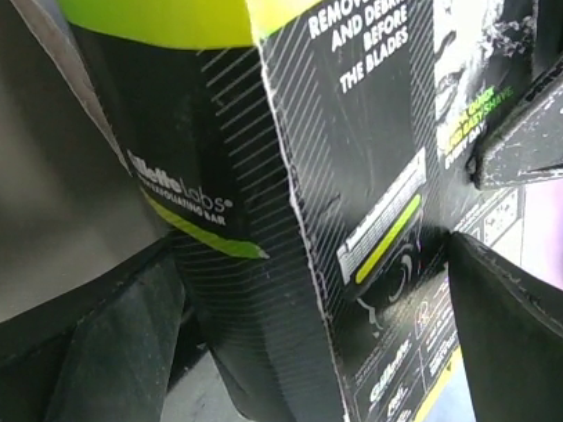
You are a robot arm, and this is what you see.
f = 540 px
**Question:** Of the point at (x=270, y=238) and the point at (x=429, y=356), which sits deeper in the scene?
**Answer:** the point at (x=429, y=356)

**Question:** how far is the point at (x=217, y=191) from the point at (x=451, y=139) in real life
Give it in cm.
**Answer:** 6.2 centimetres

**Question:** I'm trying to tell which is farther from the camera, the point at (x=224, y=93) or the point at (x=451, y=139).
**Answer:** the point at (x=451, y=139)

**Question:** Determine the distance from the point at (x=500, y=273) to the point at (x=429, y=356). Give it in cm.
**Answer:** 5.3 centimetres

**Question:** Please determine how far apart the point at (x=224, y=93) and the point at (x=270, y=238) are. Give it in cm.
**Answer:** 2.8 centimetres

**Question:** From the camera, how far is the point at (x=500, y=273) in cm?
**Answer:** 10.9 centimetres

